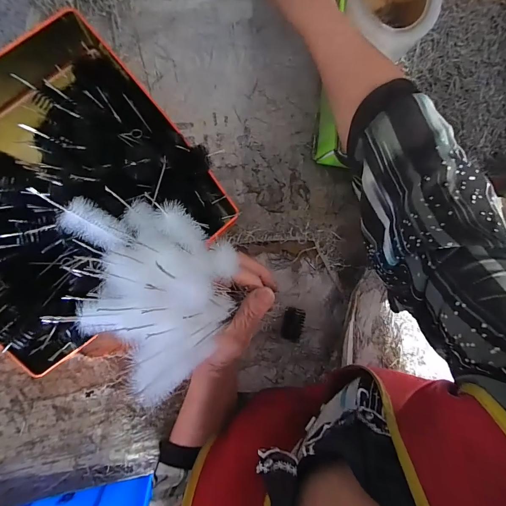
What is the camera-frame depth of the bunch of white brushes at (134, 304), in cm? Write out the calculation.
Edges: (141, 199), (141, 406)
Actual span across the view ≈ 13.4 cm
Span in pixels = 406 - 199 = 207 px
Focal length ≈ 320 px
Depth = focal length · actual span / span in pixels = 320 · 13.4 / 207 = 20.7 cm
